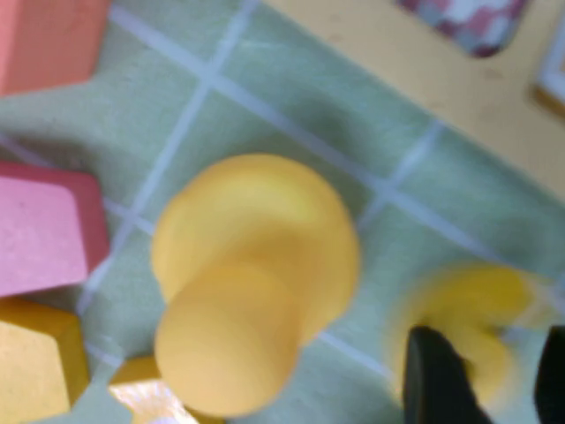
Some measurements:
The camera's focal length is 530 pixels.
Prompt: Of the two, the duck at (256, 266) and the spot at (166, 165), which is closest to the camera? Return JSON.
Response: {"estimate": "duck at (256, 266)"}

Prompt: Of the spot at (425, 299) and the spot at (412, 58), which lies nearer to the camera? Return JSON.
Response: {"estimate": "spot at (412, 58)"}

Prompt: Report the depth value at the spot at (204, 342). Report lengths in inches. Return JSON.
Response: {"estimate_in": 4.1}

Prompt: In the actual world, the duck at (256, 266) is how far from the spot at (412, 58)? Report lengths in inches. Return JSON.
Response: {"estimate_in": 2.1}

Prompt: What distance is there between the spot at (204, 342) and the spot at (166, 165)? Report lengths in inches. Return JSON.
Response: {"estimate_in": 1.9}

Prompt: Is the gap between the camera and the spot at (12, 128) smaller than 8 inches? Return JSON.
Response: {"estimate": true}

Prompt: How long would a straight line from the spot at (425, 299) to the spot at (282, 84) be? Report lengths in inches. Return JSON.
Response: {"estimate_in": 2.5}

